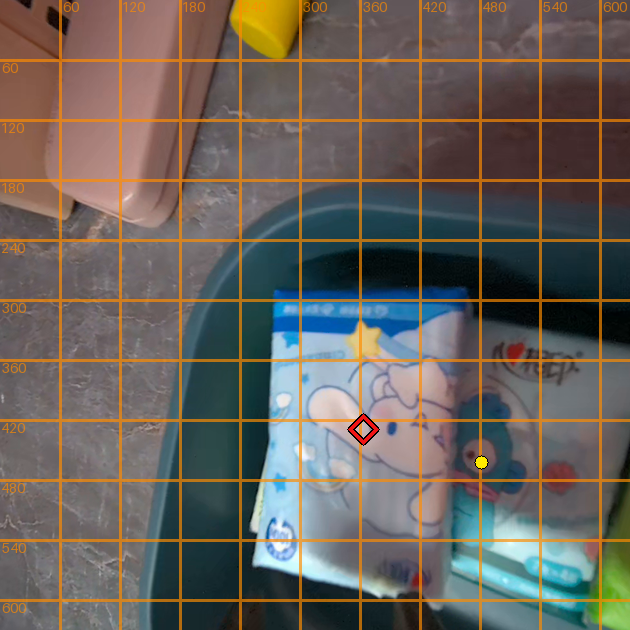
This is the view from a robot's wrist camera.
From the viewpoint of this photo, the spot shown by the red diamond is 4.3 in away.
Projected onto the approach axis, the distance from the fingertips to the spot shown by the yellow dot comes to 1.5 in.
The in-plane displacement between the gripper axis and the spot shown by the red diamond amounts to 0.4 in to the right and 1.1 in up.
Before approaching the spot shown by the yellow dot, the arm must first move 1.7 in to the right and 0.5 in up.
